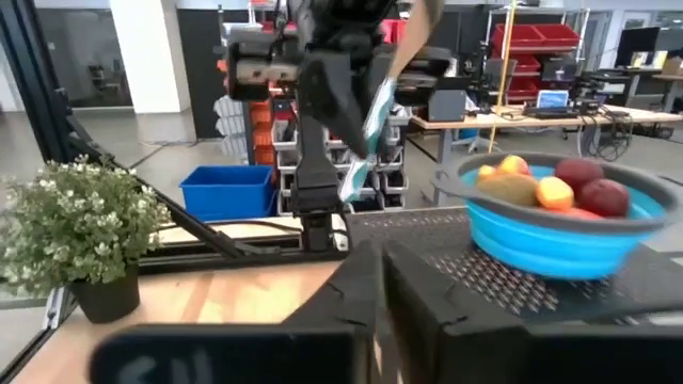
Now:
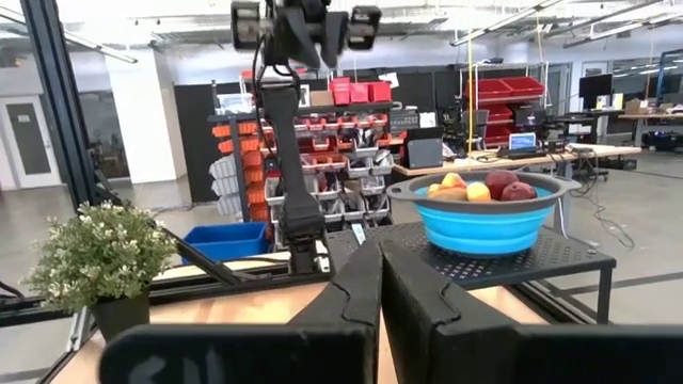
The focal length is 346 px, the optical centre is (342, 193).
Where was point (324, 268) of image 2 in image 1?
[341, 245]
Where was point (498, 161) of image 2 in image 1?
[524, 120]
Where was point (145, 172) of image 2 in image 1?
[148, 102]
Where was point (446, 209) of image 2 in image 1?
[524, 219]
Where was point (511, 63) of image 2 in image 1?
[548, 7]
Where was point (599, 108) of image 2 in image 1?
[637, 66]
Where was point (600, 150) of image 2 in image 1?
[636, 116]
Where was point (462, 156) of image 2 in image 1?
[485, 111]
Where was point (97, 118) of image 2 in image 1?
[97, 40]
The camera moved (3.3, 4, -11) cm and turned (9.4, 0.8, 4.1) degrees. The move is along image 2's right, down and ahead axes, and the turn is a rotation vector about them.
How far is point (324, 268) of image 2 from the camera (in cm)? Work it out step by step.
Same point in image 1: (341, 245)
Lens distortion: small
Corrected for the turn = (341, 245) rotated by (-9.4, -0.8, -4.1) degrees = (342, 305)
Disparity in y = 305 - 268 = 37 px
Pixels from centre = 305 - 193 = 112 px
Depth = (focal length * move down - pixels from centre * move ahead) / disparity = (346 * 4 - 112 * (-11)) / 37 = (1384 - (-1232)) / 37 = 2616 / 37 = 70.7 cm
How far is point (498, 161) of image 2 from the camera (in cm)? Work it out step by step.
Same point in image 1: (524, 120)
Lens distortion: small
Corrected for the turn = (524, 120) rotated by (-9.4, -0.8, -4.1) degrees = (510, 166)
Disparity in x = 510 - 498 = 12 px
Pixels from centre = 510 - 342 = 168 px
Depth = (focal length * move right - pixels from centre * move ahead) / disparity = (346 * 3.3 - 168 * (-11)) / 12 = (1141.8 - (-1848)) / 12 = 2989.8 / 12 = 249.2 cm
